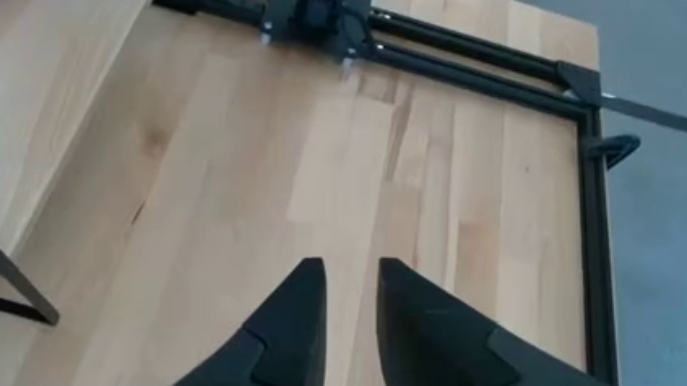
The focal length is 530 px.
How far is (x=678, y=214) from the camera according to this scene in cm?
186.1

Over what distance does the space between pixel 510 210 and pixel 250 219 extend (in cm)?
30.0

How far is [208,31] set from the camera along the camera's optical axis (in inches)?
25.44

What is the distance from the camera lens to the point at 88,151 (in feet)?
1.747

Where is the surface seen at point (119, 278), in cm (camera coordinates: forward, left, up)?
(48.3, 21.4, -8.1)

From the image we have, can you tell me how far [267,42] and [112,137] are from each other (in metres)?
0.228

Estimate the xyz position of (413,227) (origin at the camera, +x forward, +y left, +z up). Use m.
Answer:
(0.588, -0.075, -0.038)

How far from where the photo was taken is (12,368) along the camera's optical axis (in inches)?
16.73

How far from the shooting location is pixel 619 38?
7.278ft

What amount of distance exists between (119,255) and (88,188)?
0.265ft

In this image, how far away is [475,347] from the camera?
2.71 inches

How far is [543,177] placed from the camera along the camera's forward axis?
66.3cm

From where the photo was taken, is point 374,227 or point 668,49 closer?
point 374,227

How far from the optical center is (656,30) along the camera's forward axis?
90.55 inches

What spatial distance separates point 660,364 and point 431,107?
1340 millimetres

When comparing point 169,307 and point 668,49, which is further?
point 668,49

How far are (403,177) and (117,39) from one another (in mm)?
338

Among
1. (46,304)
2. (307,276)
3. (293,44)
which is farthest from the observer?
(293,44)

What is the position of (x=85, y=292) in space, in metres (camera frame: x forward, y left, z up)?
(0.469, 0.241, -0.093)

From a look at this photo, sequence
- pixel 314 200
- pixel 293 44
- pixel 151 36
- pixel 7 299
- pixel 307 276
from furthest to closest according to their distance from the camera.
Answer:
pixel 293 44 → pixel 151 36 → pixel 314 200 → pixel 7 299 → pixel 307 276

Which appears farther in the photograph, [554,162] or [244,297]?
[554,162]

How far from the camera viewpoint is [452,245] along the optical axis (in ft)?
1.930

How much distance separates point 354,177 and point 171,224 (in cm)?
20.8
